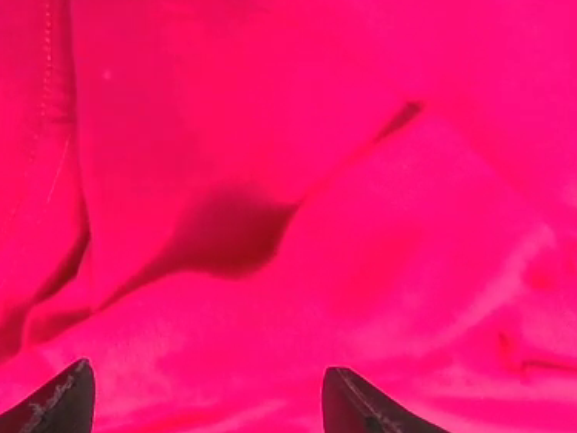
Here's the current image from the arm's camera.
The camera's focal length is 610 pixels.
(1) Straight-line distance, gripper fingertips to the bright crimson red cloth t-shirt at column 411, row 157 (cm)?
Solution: 10.9
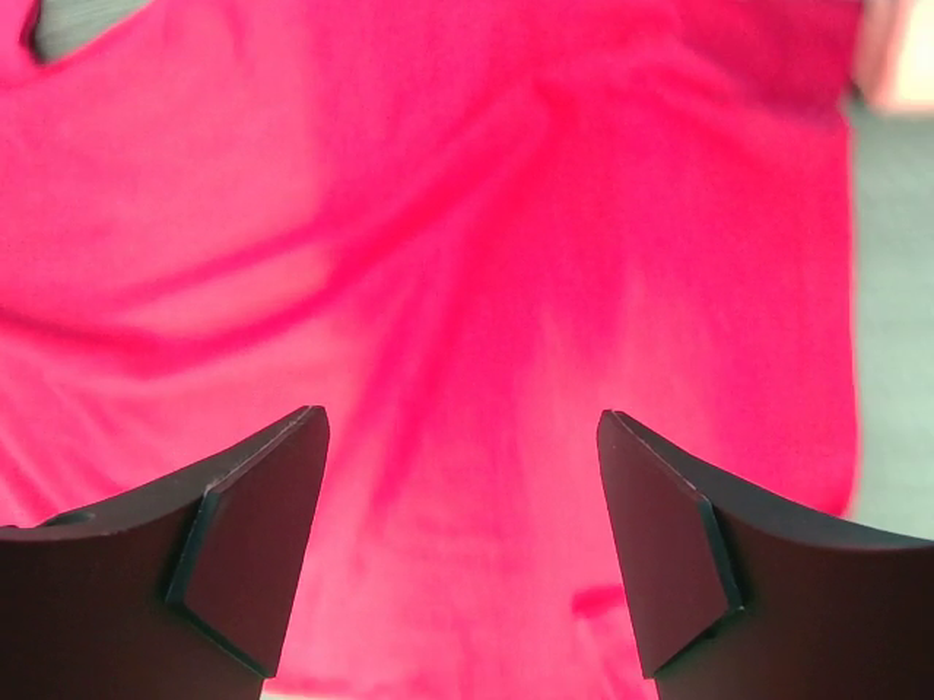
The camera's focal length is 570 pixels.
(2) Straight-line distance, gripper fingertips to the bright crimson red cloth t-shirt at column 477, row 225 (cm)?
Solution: 13.7
